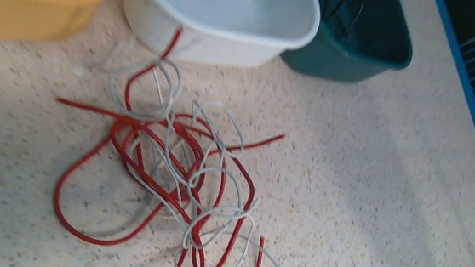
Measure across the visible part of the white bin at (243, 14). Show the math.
True span ≈ 15.8 cm
Opposite edges: (126, 15), (319, 15)
Span in the image = 319 − 126 = 193 px
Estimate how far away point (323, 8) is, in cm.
40.2
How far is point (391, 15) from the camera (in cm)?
38.7
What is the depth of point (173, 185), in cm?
24.8
